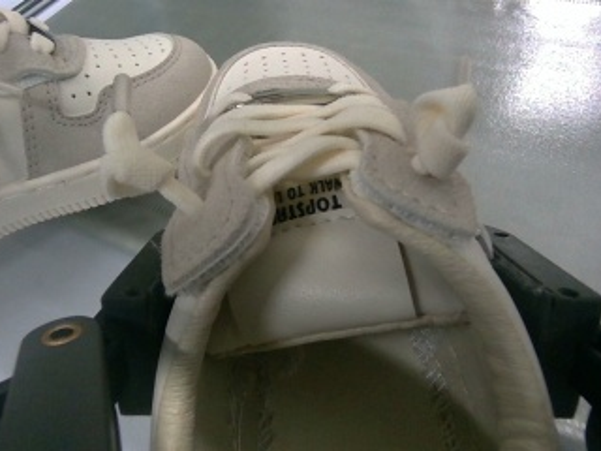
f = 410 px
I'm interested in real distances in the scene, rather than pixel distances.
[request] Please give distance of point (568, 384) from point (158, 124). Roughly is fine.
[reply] 16 cm
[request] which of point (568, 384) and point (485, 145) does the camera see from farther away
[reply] Point (485, 145)
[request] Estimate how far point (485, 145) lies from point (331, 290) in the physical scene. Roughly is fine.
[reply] 15 cm
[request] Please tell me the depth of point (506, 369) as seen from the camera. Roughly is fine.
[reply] 6 cm
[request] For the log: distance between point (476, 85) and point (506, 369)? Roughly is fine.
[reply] 18 cm
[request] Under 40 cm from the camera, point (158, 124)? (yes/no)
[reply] Yes
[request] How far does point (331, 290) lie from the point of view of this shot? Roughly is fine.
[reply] 7 cm
